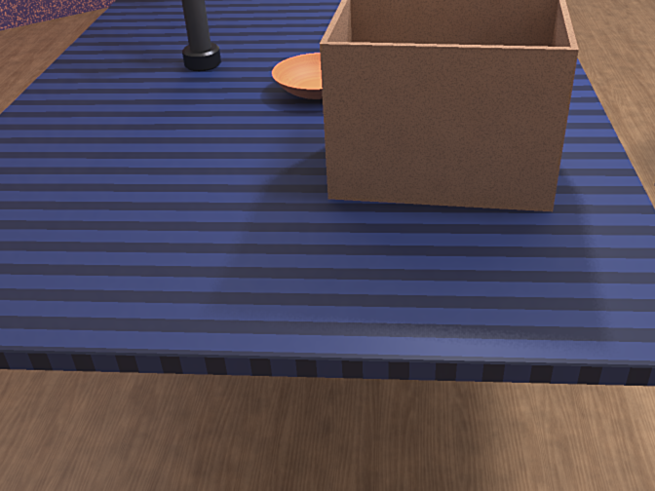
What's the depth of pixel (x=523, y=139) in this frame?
89.8 centimeters
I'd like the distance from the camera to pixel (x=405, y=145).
93.1 centimeters
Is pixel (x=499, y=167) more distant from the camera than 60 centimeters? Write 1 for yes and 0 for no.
1
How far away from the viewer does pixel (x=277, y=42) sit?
150.1 centimeters
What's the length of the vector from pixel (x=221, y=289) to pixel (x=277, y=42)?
80.4 centimeters
